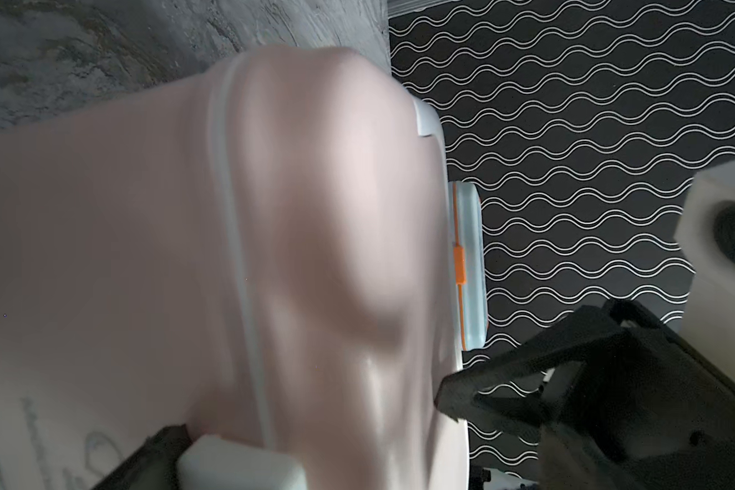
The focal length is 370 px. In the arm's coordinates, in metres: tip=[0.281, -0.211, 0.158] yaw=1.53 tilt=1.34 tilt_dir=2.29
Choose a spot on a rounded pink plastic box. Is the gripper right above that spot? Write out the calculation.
Rounded pink plastic box: at (103, 268)
Going straight down, the gripper lands at: (369, 448)
Error right in the picture ≈ -0.030 m
Error up in the picture ≈ 0.042 m
Picture right, in the arm's axes = (cos(yaw), sin(yaw)) = (cos(1.53), sin(1.53)) = (0.041, 0.999)
Picture up, in the arm's axes = (-sin(yaw), cos(yaw)) = (-0.999, 0.041)
Move = error right · picture right + error up · picture up = -0.030 · (0.041, 0.999) + 0.042 · (-0.999, 0.041) = (-0.043, -0.028) m
Goal = tip + move = (0.281, -0.211) + (-0.043, -0.028) = (0.238, -0.239) m
Distance to move = √((-0.043)² + (-0.028)²) = 0.051 m
Lined up (within 0.02 m)? 0.051 ≥ 0.02, so no
